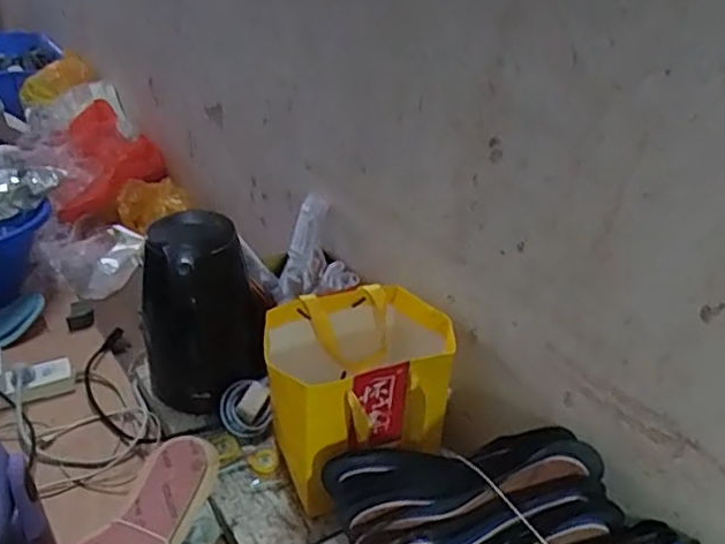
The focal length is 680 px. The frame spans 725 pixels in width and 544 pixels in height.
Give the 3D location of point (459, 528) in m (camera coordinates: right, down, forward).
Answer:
(0.088, 0.236, 0.629)

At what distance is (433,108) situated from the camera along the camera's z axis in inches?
29.69

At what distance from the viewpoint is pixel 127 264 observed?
133.0cm

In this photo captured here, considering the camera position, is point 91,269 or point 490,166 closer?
point 490,166

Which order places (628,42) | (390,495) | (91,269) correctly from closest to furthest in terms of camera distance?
1. (628,42)
2. (390,495)
3. (91,269)

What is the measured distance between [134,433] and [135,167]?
66.7cm

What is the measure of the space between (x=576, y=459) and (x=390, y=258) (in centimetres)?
35.5

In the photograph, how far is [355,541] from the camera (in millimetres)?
663

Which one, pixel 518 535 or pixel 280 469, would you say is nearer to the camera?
pixel 518 535

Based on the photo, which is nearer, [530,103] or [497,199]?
[530,103]

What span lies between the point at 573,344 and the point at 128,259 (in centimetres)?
95.3

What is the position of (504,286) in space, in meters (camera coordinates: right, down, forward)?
(0.151, 0.015, 0.735)

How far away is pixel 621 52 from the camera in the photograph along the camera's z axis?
543 mm

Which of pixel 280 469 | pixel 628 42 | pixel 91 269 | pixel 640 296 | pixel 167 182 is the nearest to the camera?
pixel 628 42

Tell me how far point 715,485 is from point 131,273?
3.461 ft

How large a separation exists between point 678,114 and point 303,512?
56.9 centimetres

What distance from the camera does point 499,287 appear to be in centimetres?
73.9

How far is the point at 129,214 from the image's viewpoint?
1398 millimetres

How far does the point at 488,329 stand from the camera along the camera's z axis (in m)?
0.782

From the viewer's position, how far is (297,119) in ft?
3.543

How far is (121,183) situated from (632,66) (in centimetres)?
112.7

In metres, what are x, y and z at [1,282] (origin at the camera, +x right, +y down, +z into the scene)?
(-0.584, 0.018, 1.066)

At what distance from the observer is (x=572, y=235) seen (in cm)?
63.5
